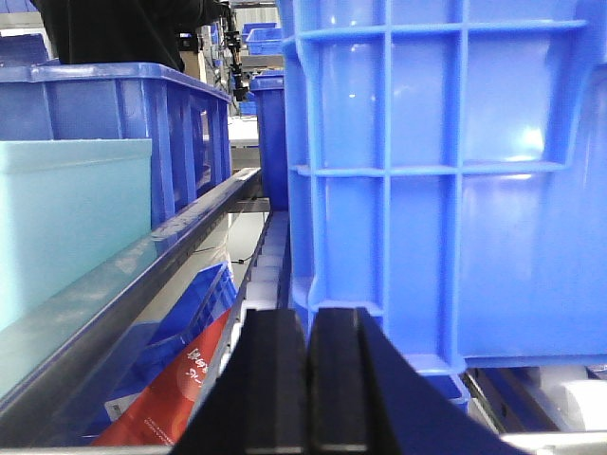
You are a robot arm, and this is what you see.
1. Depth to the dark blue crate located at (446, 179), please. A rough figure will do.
20 cm
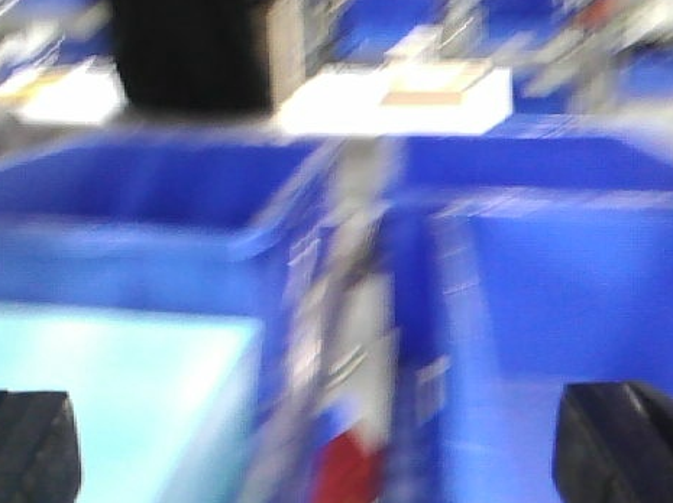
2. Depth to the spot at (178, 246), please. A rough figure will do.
49 cm
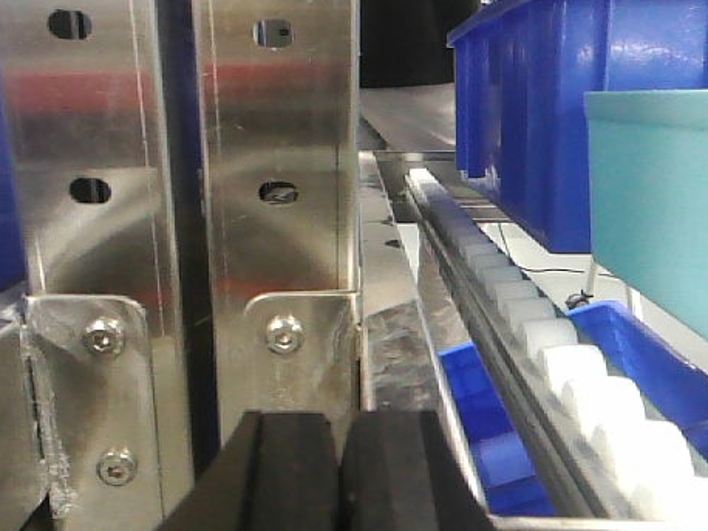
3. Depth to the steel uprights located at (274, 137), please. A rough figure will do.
24 cm
